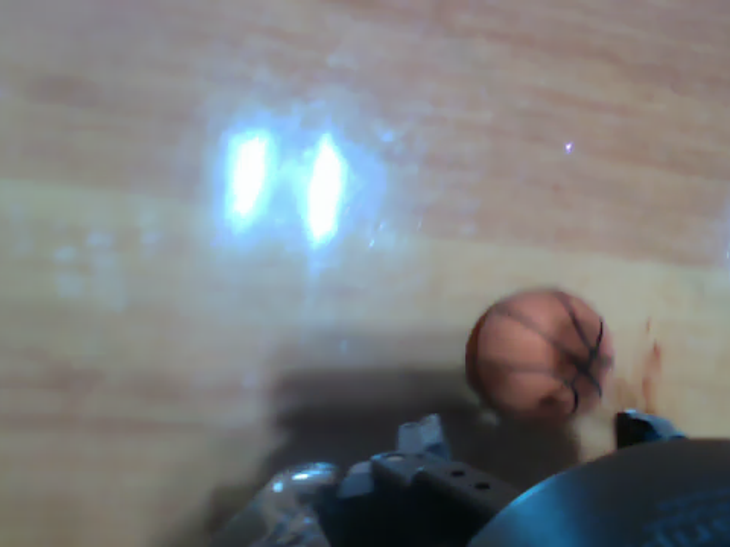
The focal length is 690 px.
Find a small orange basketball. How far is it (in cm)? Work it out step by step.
Location: (539, 347)
Edges: (530, 419), (549, 288)
Span in pixels = √((549 − 530)² + (419 − 288)²) = 132 px
Physical span ≈ 5.7 cm
Depth = focal length × physical span / span in pixels = 690 × 5.7 / 132 = 29.8 cm
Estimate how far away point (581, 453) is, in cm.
34.4
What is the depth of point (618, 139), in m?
0.351
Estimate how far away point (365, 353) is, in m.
0.330
